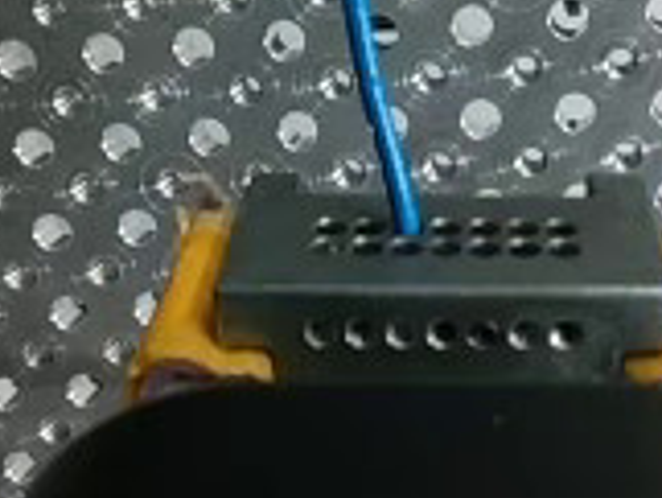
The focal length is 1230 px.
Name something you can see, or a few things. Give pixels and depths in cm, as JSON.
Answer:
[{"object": "black connector", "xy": [433, 265], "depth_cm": 11.8}]

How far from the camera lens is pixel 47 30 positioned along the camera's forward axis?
27.3cm

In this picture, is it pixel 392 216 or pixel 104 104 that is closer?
pixel 392 216

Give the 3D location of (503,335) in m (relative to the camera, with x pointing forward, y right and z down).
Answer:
(0.115, 0.016, 0.008)

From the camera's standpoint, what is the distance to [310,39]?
262 mm

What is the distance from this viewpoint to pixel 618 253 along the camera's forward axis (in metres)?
0.118

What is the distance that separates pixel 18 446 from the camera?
0.312 metres

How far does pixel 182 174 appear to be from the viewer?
0.279m

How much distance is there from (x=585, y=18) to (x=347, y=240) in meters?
0.143

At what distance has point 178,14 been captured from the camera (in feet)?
0.871

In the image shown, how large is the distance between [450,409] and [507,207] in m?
0.046

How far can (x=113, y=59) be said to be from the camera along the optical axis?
273mm

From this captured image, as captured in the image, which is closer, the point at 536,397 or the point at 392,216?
the point at 536,397

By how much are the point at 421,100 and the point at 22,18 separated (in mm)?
89

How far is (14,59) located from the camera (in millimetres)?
277

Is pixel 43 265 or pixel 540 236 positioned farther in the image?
pixel 43 265

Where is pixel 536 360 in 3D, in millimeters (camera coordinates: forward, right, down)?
(116, 19, 11)

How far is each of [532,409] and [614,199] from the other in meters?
0.048
